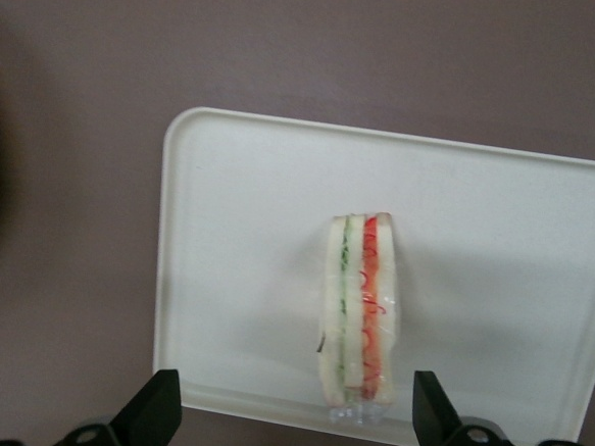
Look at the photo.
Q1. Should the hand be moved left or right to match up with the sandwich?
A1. right

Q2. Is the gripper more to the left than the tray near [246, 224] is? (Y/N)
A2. N

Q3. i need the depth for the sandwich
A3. roughly 28.1 cm

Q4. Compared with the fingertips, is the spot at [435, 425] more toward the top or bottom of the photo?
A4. bottom

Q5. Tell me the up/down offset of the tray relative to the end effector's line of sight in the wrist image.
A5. 4.4 cm up

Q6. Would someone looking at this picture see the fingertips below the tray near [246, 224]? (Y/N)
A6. Y

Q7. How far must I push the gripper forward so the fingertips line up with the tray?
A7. roughly 18.5 cm

